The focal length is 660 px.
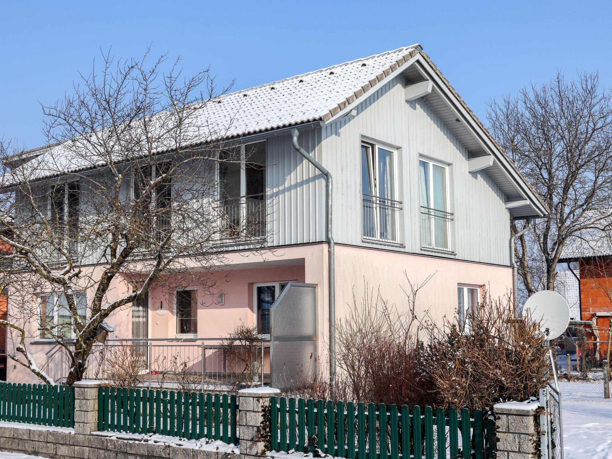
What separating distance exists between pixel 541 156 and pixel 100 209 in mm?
19204

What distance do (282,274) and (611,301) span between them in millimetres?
14161

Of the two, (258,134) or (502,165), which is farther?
(502,165)

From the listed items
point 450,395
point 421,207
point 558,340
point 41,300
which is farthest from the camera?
point 558,340

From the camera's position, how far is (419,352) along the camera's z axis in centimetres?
864

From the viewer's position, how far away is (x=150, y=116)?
11.8 meters

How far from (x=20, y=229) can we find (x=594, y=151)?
70.0ft

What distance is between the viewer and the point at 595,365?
2433 centimetres

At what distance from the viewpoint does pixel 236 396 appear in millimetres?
8633

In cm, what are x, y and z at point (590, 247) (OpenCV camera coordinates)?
(1188, 74, 2736)

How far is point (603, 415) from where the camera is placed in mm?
12961

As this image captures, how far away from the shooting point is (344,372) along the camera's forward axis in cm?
1205

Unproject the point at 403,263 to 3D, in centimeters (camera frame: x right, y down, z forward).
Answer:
(217, 75, 1454)

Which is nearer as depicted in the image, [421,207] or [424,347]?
[424,347]

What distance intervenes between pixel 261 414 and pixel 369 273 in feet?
19.5

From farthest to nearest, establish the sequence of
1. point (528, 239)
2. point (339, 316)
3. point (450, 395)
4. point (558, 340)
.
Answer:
point (528, 239), point (558, 340), point (339, 316), point (450, 395)

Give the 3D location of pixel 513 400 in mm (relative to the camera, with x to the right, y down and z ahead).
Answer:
(2164, 1787, 6836)

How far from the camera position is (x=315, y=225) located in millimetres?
12789

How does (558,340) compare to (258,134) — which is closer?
(258,134)

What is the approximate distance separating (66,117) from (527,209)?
13.5 meters

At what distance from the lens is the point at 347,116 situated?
12.9 metres

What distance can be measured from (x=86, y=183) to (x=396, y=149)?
753 centimetres

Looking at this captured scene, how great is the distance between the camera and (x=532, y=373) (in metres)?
7.31
